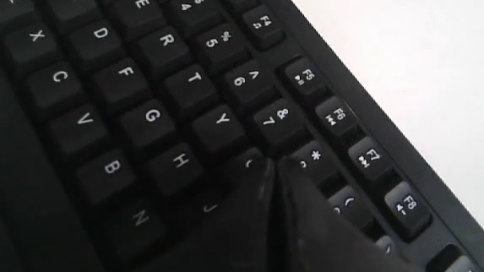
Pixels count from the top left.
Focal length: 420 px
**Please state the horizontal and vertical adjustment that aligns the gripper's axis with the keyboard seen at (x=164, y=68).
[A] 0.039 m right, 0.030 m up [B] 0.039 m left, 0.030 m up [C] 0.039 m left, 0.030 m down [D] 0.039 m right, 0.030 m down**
[B]

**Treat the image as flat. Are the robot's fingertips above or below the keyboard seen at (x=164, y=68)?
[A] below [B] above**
[A]

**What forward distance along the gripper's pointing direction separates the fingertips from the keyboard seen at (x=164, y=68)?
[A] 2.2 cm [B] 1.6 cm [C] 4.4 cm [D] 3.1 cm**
[C]

